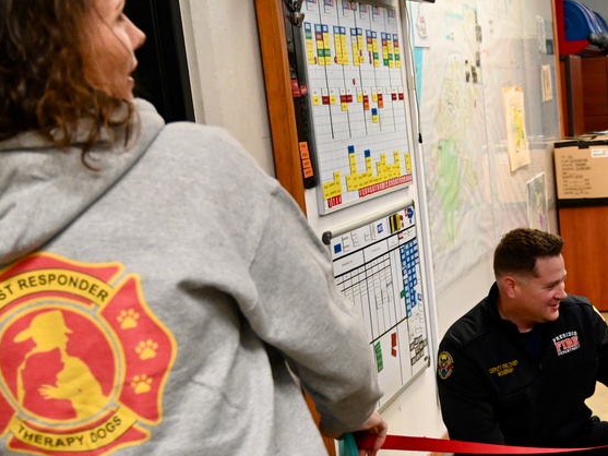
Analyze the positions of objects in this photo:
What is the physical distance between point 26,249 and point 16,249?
0.01m

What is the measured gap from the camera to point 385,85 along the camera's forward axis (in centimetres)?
322

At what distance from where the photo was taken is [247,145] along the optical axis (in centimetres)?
247

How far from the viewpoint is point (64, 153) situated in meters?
0.93

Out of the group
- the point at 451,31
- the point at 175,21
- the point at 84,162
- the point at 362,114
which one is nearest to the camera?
the point at 84,162

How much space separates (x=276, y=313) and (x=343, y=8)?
2107mm

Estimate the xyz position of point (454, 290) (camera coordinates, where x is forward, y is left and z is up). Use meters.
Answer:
(3.96, -0.63, -0.26)

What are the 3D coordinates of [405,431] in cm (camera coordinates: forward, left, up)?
(333, -36, -72)

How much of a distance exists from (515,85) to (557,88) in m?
1.41

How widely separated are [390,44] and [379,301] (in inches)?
35.5

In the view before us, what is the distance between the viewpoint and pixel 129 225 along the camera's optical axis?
941mm

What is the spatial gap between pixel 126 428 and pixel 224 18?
1610 millimetres

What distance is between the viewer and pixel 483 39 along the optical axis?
4591mm

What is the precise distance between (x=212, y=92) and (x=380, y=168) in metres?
0.94

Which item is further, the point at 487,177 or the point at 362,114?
the point at 487,177

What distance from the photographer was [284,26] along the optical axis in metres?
2.58

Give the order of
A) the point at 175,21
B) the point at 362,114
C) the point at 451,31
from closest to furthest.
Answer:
the point at 175,21 → the point at 362,114 → the point at 451,31

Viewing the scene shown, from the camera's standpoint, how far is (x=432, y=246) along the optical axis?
3642 millimetres

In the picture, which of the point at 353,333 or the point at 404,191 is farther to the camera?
the point at 404,191

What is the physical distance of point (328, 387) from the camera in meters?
1.08

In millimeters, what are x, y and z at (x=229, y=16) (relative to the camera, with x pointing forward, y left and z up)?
(2426, 180, 520)

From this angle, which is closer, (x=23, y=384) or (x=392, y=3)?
(x=23, y=384)

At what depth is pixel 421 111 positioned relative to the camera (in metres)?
3.61
